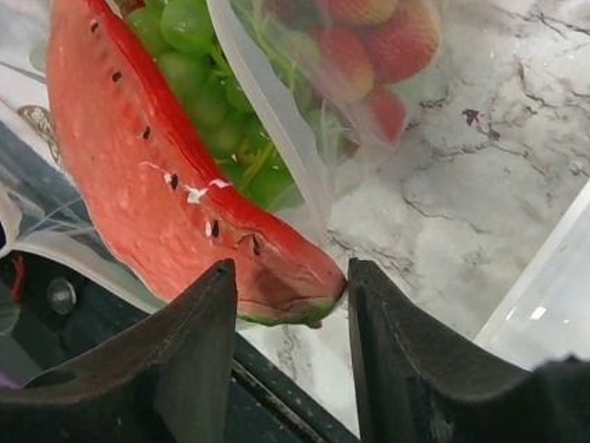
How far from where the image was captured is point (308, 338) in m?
0.365

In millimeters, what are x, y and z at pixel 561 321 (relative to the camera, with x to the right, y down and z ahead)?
(146, 55, 293)

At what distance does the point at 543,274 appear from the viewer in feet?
0.966

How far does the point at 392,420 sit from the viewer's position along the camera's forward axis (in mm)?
76

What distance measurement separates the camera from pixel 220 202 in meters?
0.161

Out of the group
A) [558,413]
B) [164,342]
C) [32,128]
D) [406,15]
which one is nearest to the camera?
[558,413]

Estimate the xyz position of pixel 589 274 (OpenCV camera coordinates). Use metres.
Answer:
(0.157, 0.029, 0.284)

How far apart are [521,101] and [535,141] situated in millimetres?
23

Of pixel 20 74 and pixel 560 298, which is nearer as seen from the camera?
pixel 560 298

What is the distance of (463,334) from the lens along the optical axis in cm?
31.8

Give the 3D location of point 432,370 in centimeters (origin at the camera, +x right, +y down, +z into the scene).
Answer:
(1.9, 2.0, 7.5)

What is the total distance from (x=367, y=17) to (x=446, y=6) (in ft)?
0.387

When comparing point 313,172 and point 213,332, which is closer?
point 213,332

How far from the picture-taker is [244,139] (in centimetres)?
21.1

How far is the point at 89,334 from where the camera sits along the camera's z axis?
45.3 centimetres

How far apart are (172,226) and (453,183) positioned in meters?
0.190

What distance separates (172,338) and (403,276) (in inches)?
10.00

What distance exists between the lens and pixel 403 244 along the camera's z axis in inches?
12.94

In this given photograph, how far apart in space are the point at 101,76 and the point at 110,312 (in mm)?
298

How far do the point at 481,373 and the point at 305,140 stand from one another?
0.297 feet

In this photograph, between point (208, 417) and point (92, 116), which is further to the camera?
point (92, 116)

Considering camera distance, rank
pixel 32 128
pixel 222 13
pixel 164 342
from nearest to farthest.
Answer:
pixel 164 342
pixel 222 13
pixel 32 128

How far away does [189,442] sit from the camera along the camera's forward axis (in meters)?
0.088
